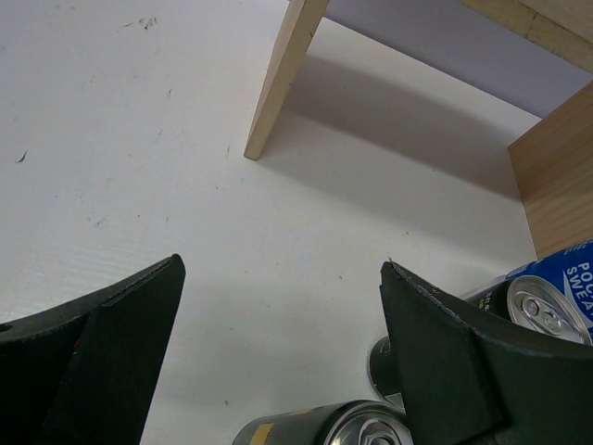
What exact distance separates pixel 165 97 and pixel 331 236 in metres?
0.214

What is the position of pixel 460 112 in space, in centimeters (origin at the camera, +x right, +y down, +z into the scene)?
(25.3, -17.2, 55.3)

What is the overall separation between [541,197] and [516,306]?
0.357 metres

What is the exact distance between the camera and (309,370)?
283 millimetres

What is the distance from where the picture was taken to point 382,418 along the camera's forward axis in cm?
13.8

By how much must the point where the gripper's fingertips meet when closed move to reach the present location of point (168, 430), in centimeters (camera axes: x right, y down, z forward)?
(-7.6, 11.5, 8.2)

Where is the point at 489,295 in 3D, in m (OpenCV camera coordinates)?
(0.111, 0.040, 0.205)

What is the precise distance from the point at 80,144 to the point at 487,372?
1.097 feet

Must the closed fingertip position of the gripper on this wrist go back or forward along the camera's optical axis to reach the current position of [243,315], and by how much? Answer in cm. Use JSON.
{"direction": "forward", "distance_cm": 13.5}

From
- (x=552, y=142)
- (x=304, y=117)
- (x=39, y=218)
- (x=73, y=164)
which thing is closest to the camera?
(x=39, y=218)

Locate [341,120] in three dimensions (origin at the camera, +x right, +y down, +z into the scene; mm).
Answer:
(56, -126, 440)

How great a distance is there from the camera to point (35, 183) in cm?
27.5

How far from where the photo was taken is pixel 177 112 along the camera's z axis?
1.167 feet

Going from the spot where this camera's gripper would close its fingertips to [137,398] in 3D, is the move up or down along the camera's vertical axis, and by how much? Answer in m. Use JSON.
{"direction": "down", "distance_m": 0.035}

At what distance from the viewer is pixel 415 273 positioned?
14.54 inches

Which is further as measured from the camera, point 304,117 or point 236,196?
point 304,117

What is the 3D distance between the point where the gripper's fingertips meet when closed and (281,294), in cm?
16.1

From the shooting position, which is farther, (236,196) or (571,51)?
(236,196)

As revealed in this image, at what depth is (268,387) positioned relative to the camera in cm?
26.6

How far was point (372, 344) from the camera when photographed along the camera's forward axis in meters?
0.313

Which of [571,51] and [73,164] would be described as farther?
[73,164]

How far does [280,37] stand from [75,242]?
283mm

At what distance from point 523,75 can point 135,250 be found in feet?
2.095

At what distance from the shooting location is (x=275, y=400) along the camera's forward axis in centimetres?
26.3

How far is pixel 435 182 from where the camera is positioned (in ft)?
1.477

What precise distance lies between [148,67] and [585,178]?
0.508 meters

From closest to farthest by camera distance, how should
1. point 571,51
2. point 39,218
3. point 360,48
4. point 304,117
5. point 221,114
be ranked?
point 571,51, point 39,218, point 221,114, point 304,117, point 360,48
